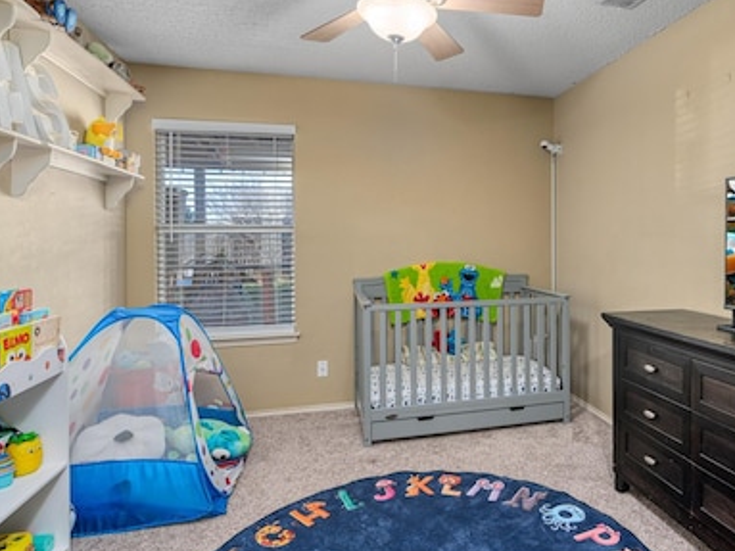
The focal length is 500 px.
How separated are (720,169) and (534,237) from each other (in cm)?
183

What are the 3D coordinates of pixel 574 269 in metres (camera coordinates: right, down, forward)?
(1.59, -0.05, 3.55)

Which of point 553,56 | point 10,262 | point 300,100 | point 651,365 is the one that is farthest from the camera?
point 300,100

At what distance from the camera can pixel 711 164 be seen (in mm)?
2159

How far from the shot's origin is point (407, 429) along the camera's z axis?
307 centimetres

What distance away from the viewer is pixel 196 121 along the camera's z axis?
140 inches

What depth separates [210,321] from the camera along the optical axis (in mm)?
3718

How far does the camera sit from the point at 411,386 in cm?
306

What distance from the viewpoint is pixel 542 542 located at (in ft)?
6.49

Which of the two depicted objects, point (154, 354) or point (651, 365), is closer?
point (651, 365)

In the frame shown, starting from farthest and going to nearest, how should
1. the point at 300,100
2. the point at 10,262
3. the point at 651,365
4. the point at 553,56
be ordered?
the point at 300,100
the point at 553,56
the point at 10,262
the point at 651,365

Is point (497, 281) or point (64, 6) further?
point (497, 281)

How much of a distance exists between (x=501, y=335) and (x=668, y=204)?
50.1 inches

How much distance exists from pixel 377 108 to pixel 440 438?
2360 mm

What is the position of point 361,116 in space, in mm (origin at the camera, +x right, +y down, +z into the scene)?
(-13, -1187, 3675)

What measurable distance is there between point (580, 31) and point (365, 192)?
6.01 ft

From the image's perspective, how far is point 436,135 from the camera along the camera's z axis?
3.75 meters

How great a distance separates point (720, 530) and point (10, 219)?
10.0ft

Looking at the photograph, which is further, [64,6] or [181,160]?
[181,160]

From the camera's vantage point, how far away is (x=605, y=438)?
9.37 ft

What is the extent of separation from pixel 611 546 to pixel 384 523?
0.95m

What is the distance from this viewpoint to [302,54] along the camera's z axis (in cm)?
315

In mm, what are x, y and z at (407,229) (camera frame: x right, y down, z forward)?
(338, -360, 3787)
